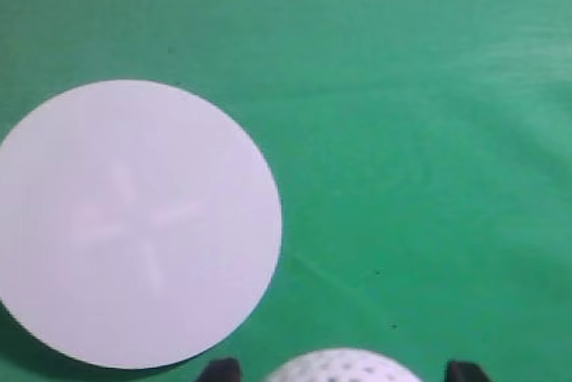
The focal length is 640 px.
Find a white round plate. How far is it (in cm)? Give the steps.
Location: (130, 220)
Edges: (128, 81), (128, 368)
Span in the image = 368 - 81 = 287 px
Real span ≈ 11.8 cm
Distance = focal length · real span / span in the image = 640 · 11.8 / 287 = 26.3 cm
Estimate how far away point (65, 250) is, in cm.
26.3
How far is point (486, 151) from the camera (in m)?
0.284
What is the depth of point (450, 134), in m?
0.284
